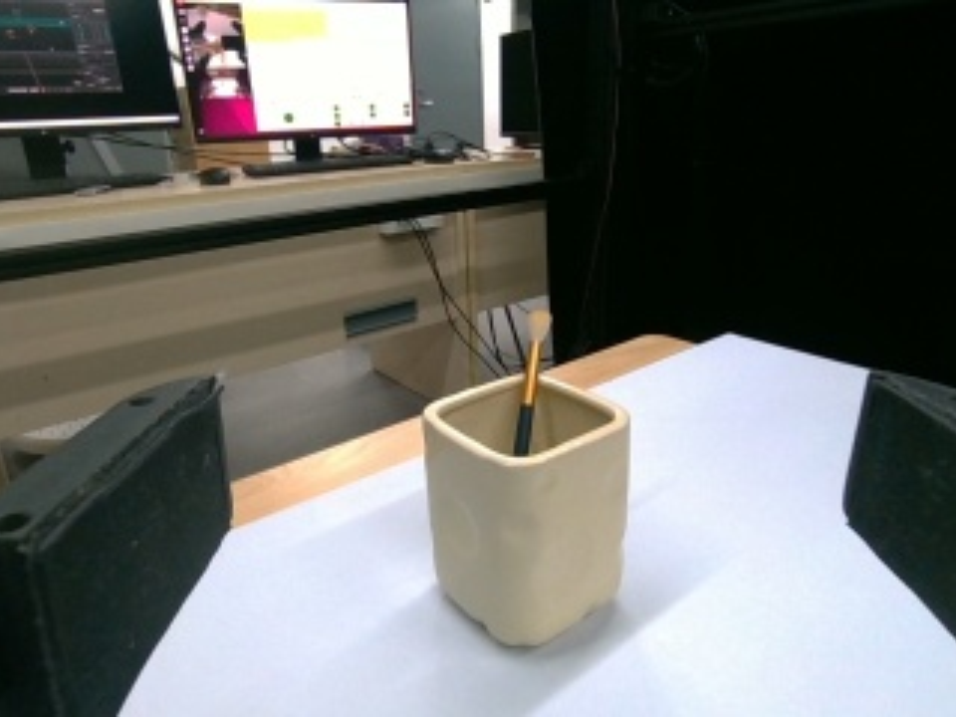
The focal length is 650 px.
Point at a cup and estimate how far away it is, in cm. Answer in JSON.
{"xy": [530, 512], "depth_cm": 27.7}
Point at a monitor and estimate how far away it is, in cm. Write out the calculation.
Pixel: (297, 64)
Endpoints: (186, 80), (410, 80)
Size in the image = 410 - 186 = 224 px
Real size ≈ 58.4 cm
Distance = focal length · real size / size in the image = 650 · 58.4 / 224 = 169.5 cm
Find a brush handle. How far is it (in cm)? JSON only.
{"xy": [524, 410], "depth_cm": 33.8}
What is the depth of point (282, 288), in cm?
147.6
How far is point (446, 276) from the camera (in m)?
1.73
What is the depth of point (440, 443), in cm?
29.9
